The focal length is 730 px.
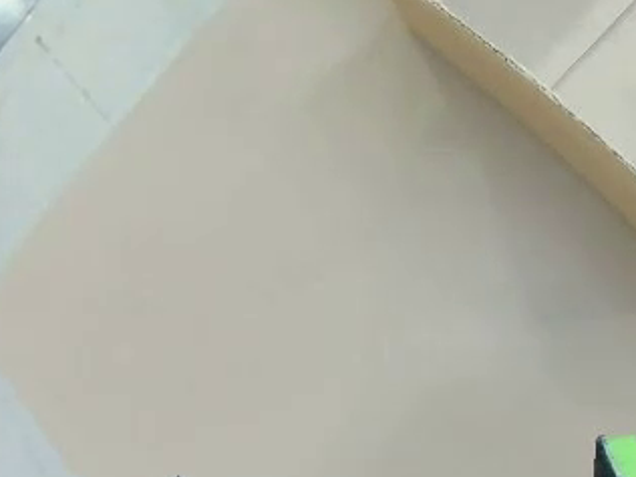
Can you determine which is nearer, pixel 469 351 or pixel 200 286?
pixel 469 351

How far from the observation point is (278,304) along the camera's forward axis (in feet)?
1.872

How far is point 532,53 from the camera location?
0.531 meters

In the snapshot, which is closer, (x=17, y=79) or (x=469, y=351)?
(x=469, y=351)

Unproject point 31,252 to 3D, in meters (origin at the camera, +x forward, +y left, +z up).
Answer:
(0.647, 0.268, -0.012)

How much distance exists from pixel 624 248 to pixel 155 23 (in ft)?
4.584

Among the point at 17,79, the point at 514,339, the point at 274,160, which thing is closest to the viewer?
the point at 514,339

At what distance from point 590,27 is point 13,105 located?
1592 mm

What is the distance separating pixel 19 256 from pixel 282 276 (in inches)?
10.53

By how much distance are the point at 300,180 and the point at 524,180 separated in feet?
0.569

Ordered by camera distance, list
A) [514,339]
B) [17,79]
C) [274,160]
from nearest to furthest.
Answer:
[514,339] → [274,160] → [17,79]

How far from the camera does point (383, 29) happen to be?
0.568 m

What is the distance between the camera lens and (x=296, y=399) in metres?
0.558

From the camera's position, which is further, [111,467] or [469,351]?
[111,467]

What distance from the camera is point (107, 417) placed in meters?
0.606

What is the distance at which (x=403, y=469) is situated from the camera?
0.527m

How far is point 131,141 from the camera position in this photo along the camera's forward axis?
0.625 metres

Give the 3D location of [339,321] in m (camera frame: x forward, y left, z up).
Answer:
(0.555, -0.016, -0.063)

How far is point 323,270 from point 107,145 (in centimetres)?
23.1

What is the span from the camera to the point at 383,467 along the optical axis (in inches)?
20.95

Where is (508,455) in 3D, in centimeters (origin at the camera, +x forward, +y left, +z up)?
(50.7, -14.0, -15.9)

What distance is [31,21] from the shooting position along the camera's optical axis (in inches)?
69.60

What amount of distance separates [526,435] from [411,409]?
88mm
